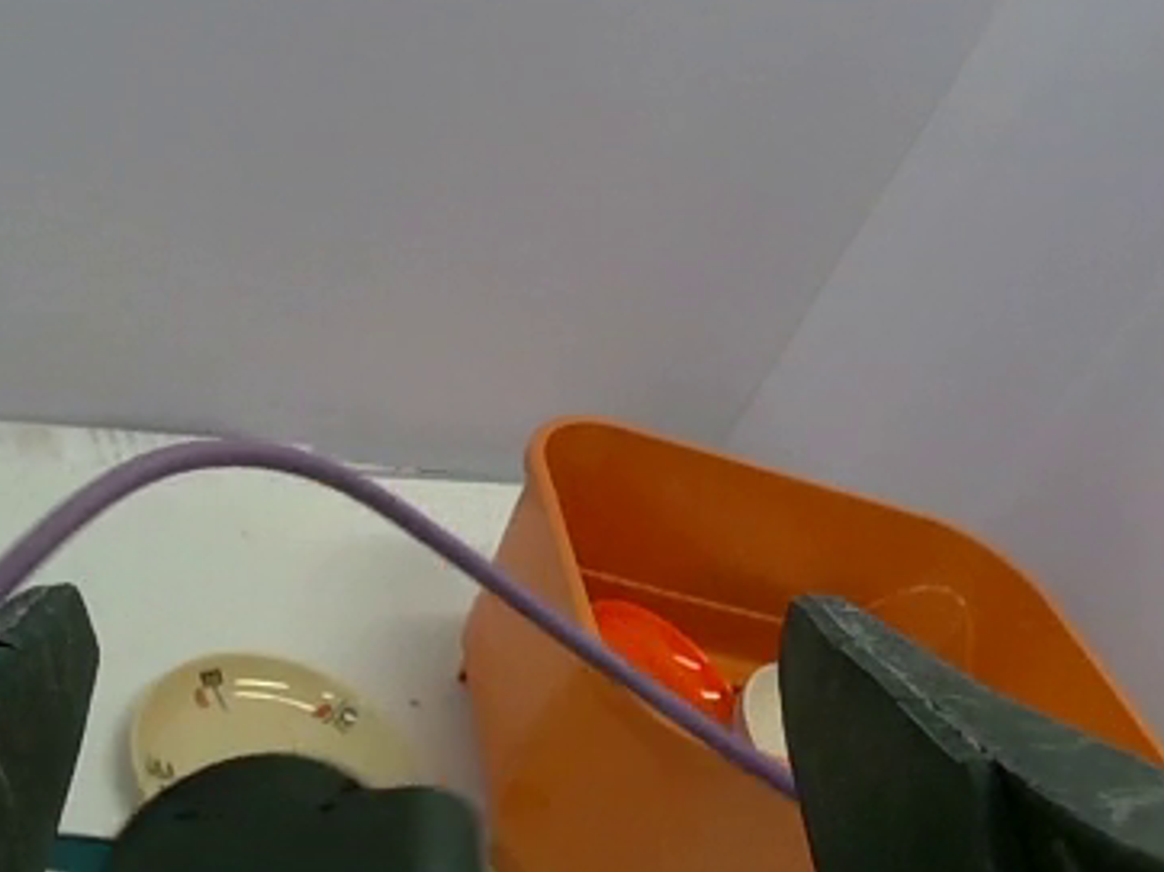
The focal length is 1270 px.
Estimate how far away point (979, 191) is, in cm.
96.9
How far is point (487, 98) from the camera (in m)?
0.827
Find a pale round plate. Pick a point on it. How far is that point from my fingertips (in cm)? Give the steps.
Where the fingertips would meet: at (428, 621), depth ≈ 14.9 cm
Pale round plate: at (223, 706), depth ≈ 68.5 cm
Forward = object depth − fingertip depth = 68.5 − 14.9 = 53.6 cm
Right of the fingertips ≈ -13.1 cm
Down from the fingertips ≈ 10.6 cm
Distance = √(forward² + right² + down²) = √(53.6² + (-13.1)² + 10.6²) = 56.2 cm
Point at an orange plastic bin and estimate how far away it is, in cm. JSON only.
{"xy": [615, 812], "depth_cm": 59.9}
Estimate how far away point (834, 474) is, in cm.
107.2
